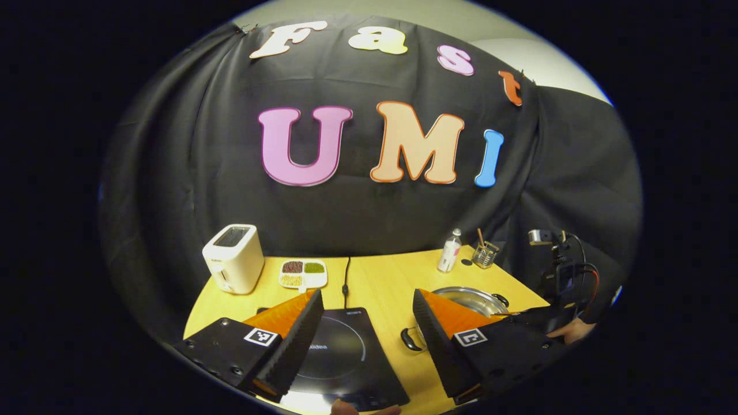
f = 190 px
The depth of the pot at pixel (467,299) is 34.7 cm.
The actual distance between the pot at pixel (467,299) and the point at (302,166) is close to 61.4 cm.
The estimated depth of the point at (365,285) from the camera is 51.7 cm.
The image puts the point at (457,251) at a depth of 57.4 cm.
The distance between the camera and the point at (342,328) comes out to 30.7 cm.
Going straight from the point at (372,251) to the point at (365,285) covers 20.9 cm.
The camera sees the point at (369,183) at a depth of 58.1 cm.
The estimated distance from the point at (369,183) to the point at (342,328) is 47.2 cm.
